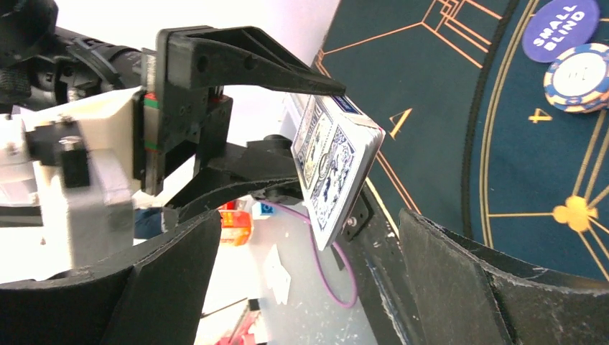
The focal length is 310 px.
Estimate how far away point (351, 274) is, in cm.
44.8
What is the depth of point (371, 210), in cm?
42.0
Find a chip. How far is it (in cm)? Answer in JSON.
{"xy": [576, 79], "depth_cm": 20.6}
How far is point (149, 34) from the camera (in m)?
0.537
